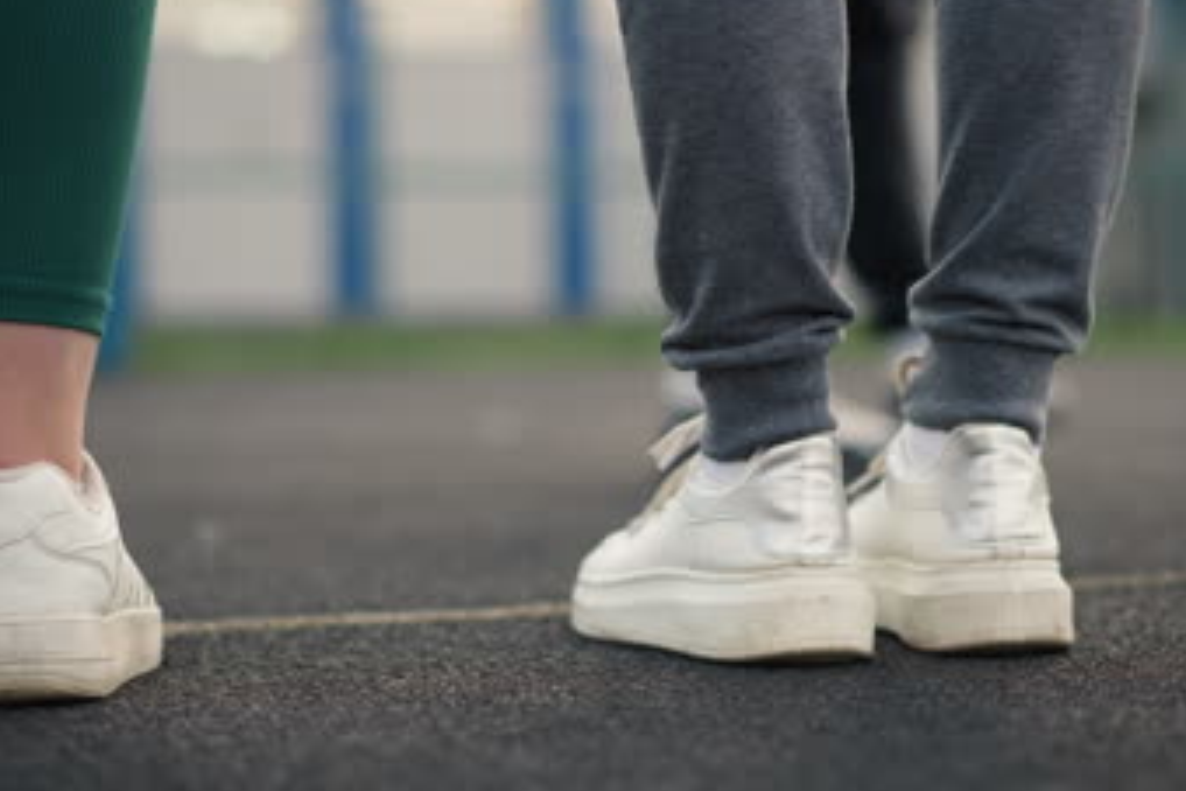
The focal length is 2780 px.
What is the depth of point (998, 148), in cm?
127.3
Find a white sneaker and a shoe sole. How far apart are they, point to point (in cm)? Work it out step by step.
White sneaker: at (732, 561), depth ≈ 127.0 cm
Shoe sole: at (732, 614), depth ≈ 126.2 cm
Gap in the image plane ≈ 2.3 cm
Depth gap = 127.0 − 126.2 = 0.8 cm
Distance = √(gap in the image plane² + depth gap²) = √(2.3² + 0.8²) = 2.4 cm
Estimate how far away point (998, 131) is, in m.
1.271
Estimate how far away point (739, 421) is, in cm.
127.4
